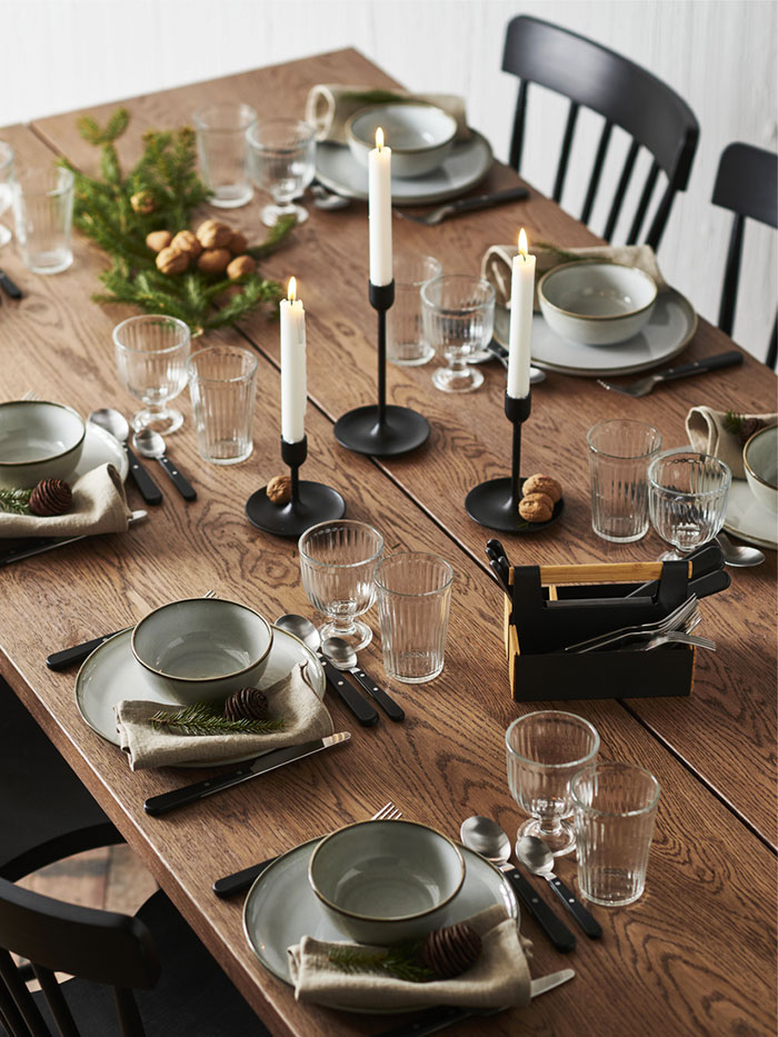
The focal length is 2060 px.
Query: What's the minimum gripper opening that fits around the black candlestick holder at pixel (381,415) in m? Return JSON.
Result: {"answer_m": 0.10}
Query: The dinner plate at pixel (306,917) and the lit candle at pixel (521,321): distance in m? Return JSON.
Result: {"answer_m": 0.72}
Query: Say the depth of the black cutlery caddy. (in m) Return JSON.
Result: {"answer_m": 2.20}
